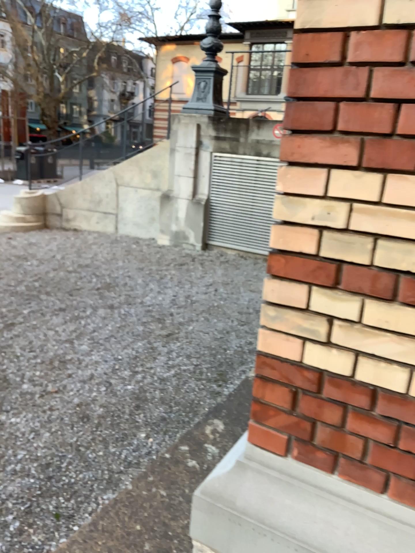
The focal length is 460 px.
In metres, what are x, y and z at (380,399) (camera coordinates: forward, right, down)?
(1.10, 0.41, 0.31)

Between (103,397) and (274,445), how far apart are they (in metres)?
2.11

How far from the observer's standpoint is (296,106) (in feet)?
3.50

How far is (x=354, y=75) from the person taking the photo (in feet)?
3.24

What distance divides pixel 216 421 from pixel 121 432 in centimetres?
60

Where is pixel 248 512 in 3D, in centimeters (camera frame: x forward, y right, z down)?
(125, 11, 66)

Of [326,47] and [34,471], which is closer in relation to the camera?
[326,47]

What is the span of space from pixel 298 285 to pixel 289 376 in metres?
0.25

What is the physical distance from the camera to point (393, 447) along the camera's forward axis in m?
1.11

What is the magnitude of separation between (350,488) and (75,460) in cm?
178

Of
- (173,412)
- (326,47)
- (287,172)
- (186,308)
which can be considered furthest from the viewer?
(186,308)

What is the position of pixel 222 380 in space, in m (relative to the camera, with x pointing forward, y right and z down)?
(3.53, 0.12, 0.84)

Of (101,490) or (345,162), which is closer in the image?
(345,162)

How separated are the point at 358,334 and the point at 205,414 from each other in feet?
6.95

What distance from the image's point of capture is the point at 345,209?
105cm

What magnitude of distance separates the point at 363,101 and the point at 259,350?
2.15ft

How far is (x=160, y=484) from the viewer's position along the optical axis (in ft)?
7.73

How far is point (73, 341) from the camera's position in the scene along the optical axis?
3996mm

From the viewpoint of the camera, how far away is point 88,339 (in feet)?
13.3

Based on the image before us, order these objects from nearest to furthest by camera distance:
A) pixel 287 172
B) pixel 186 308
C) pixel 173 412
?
1. pixel 287 172
2. pixel 173 412
3. pixel 186 308

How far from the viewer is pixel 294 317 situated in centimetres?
117

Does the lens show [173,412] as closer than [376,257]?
No

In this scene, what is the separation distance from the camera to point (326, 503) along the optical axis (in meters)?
1.20
